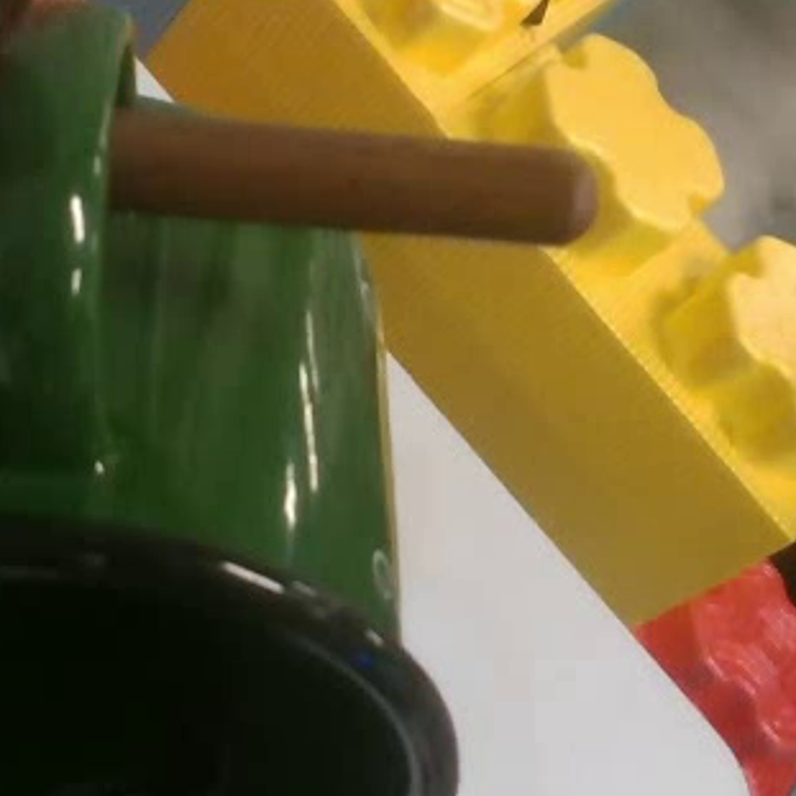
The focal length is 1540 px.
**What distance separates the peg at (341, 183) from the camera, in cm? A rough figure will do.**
14 cm.

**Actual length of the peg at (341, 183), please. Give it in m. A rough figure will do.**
0.04 m.

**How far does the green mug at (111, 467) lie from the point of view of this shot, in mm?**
140 mm.

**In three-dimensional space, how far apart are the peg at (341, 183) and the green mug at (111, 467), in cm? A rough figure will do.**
3 cm.

